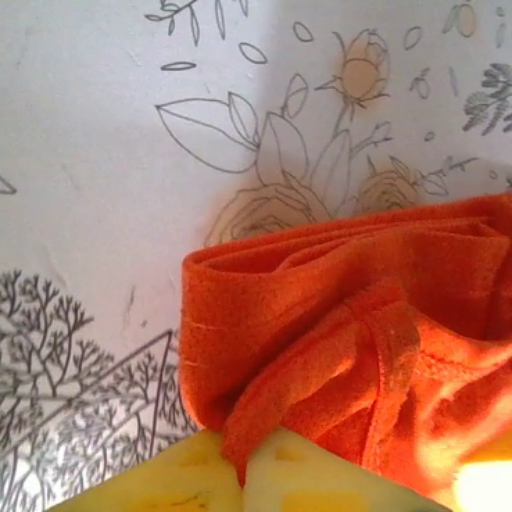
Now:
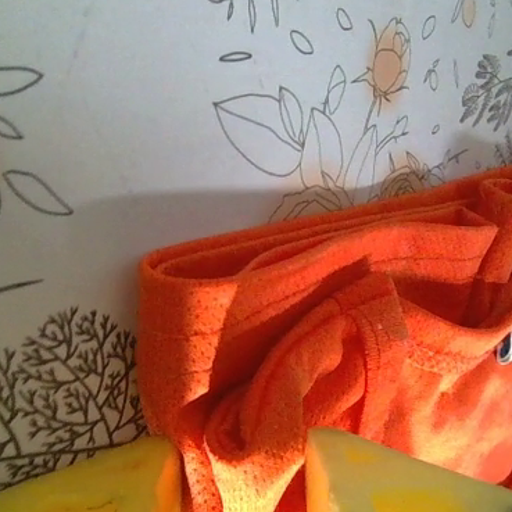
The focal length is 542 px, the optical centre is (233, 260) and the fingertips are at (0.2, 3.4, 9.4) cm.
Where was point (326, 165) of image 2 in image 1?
[288, 165]
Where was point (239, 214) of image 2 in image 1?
[187, 205]
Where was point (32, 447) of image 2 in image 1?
out of view
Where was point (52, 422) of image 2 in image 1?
out of view
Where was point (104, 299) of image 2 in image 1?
[44, 266]
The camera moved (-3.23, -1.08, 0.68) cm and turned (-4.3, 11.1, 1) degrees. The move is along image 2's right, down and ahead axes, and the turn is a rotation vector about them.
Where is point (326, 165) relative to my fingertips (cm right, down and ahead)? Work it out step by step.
Match in image 1: (288, 165)
Lens distortion: small
With the camera's turn undone = (288, 165) rotated by (4.3, -11.1, -1) degrees = (181, 122)
Shift in x = 181 - 326 = -145 px
Pixels from centre = 181 - 233 = -52 px
Depth = (focal length * move right - pixels from centre * move ahead) / shift = (542 * (-3.23) - (-52) * 0.68) / (-145) = (-1750.66 - (-35.36)) / (-145) = -1715.3 / (-145) = 11.8 cm
Right of the camera = (x - centre x) * depth / focal length = (326 - 233) * 11.8 / 542 = 2.0 cm
Down from the camera = (y - centre y) * depth / focal length = (165 - 260) * 11.8 / 542 = -2.1 cm
Offset = (right, down, depth) - fingertips = (2.0, -2.1, 11.8) - (0.2, 3.4, 9.4) = (1.8, -5.5, 2.4) cm
Between the fingers? no
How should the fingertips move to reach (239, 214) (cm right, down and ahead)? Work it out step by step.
Match in image 1: (187, 205)
Lens distortion: small
With the camera's turn undone = (187, 205) rotated by (4.3, -11.1, -1) degrees = (76, 162)
Shift in x = 76 - 239 = -163 px
Pixels from centre = 76 - 233 = -157 px
Depth = (focal length * move right - pixels from centre * move ahead) / shift = (542 * (-3.23) - (-157) * 0.68) / (-163) = (-1750.66 - (-106.76)) / (-163) = -1643.9 / (-163) = 10.1 cm
Right of the camera = (x - centre x) * depth / focal length = (239 - 233) * 10.1 / 542 = 0.1 cm
Down from the camera = (y - centre y) * depth / focal length = (214 - 260) * 10.1 / 542 = -0.9 cm
Offset = (right, down, depth) - fingertips = (0.1, -0.9, 10.1) - (0.2, 3.4, 9.4) = (-0.1, -4.3, 0.7) cm
Between the fingers? no
